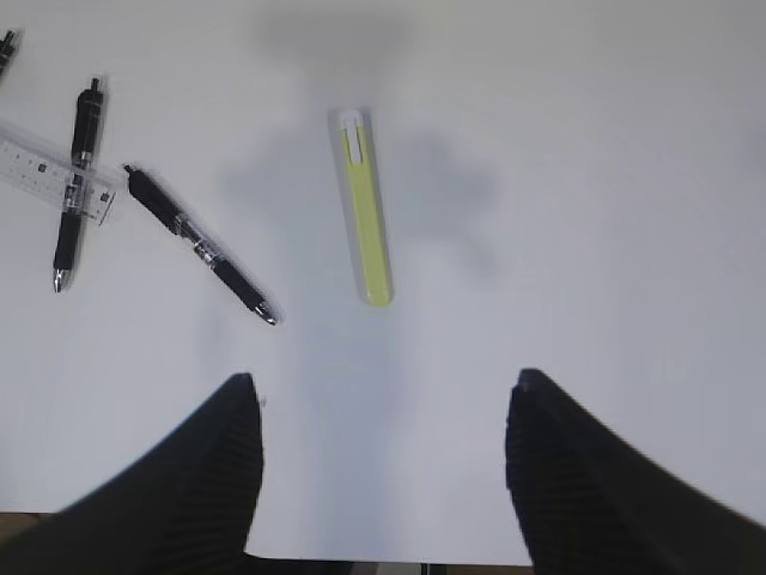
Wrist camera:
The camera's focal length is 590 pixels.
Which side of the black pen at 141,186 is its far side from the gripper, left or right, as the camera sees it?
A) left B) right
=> A)
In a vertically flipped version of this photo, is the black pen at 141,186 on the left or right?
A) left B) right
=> A)
